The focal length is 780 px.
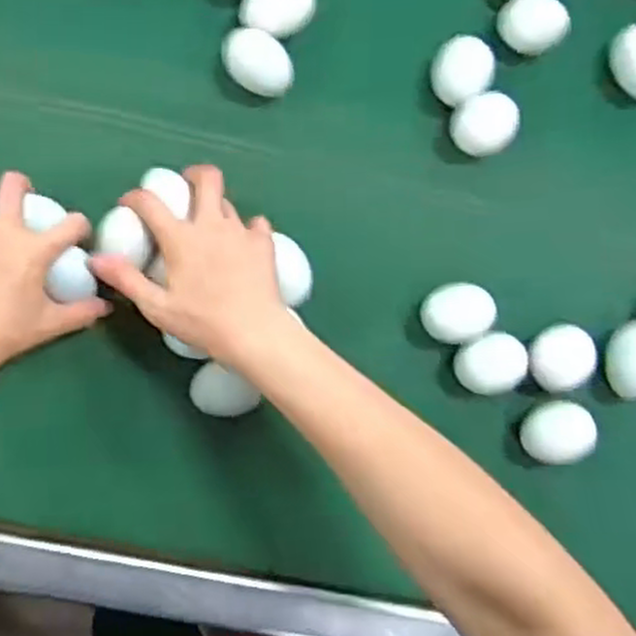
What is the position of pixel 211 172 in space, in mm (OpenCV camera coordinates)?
(-79, -108, 560)

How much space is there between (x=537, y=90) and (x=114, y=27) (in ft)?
1.214

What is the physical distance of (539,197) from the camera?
708mm

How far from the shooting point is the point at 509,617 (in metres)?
0.426

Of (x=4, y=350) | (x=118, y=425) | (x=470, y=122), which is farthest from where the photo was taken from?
(x=470, y=122)

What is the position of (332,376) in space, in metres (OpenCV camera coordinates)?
(0.006, 0.036, 0.497)

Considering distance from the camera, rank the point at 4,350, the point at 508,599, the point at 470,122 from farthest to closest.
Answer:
1. the point at 470,122
2. the point at 4,350
3. the point at 508,599

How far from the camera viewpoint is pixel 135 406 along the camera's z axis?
577 millimetres

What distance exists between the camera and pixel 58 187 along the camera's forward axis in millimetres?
675

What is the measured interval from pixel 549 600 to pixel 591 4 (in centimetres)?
51.3

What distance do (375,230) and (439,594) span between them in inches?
13.11

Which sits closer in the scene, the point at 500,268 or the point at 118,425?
the point at 118,425

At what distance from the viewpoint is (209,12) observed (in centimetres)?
62.9

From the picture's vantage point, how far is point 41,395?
0.569 metres

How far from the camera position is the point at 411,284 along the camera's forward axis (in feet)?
2.315

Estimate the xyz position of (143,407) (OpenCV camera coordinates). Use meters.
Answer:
(-0.133, 0.067, 0.576)

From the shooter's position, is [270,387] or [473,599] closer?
[473,599]

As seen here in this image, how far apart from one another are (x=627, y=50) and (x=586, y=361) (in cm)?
26.6

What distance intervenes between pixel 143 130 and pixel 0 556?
1.205ft

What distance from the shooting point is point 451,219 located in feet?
2.264

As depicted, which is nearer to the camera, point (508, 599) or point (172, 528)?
point (508, 599)

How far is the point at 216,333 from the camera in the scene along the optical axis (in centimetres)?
51.5

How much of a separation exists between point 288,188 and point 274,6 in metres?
0.153
